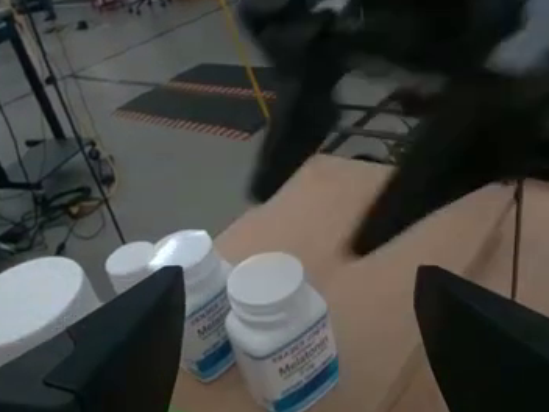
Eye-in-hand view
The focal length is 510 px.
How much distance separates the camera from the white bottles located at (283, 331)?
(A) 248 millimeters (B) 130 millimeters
(A)
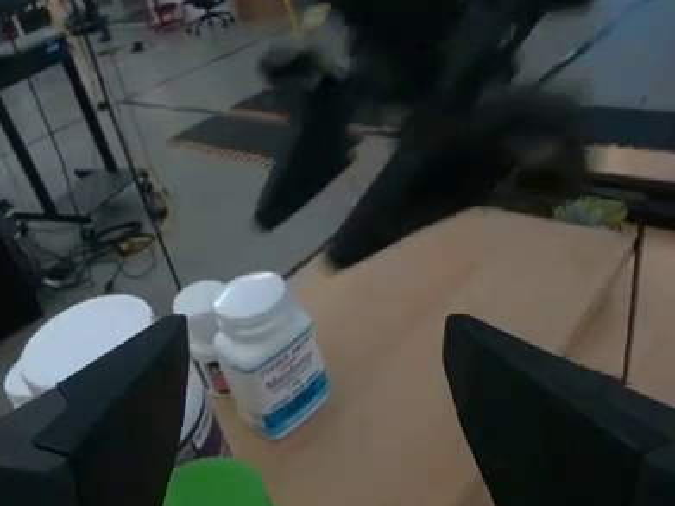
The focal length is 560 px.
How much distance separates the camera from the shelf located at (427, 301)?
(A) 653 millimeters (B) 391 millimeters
(B)
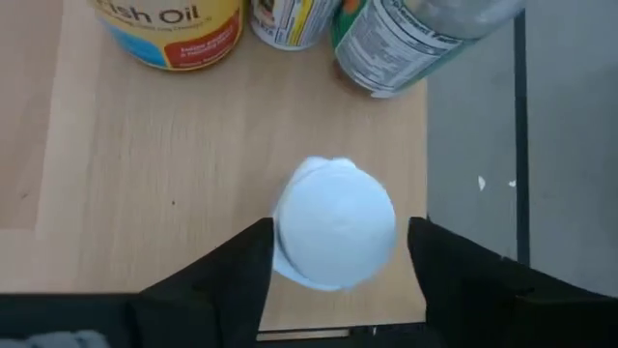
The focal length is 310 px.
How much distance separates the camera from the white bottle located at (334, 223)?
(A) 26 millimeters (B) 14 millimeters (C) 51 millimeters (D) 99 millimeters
(D)
